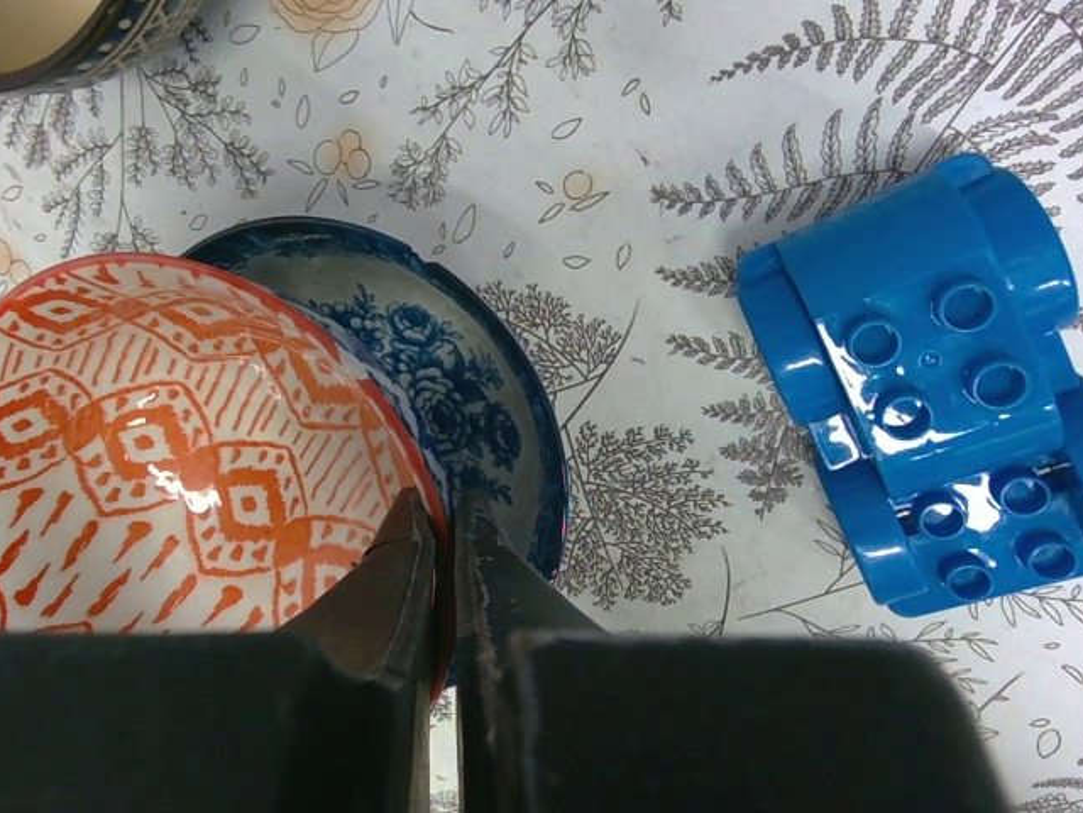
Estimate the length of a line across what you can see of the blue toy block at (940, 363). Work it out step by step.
True size ≈ 9.2 cm
Edge pixels: (868, 200), (1038, 584)
Apparent size = √((1038 − 868)² + (584 − 200)²) = 420 px
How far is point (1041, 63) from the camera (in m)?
0.151
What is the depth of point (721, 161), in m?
0.176
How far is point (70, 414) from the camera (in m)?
0.169
